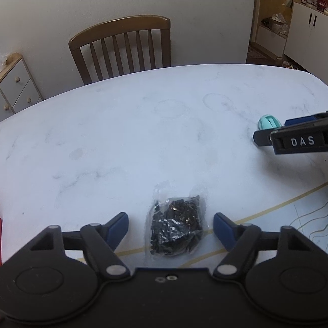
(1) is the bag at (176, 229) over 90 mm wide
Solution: nope
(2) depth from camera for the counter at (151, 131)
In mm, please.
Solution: 232 mm
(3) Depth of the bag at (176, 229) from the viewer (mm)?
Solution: 132 mm
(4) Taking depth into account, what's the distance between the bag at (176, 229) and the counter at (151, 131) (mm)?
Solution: 140 mm
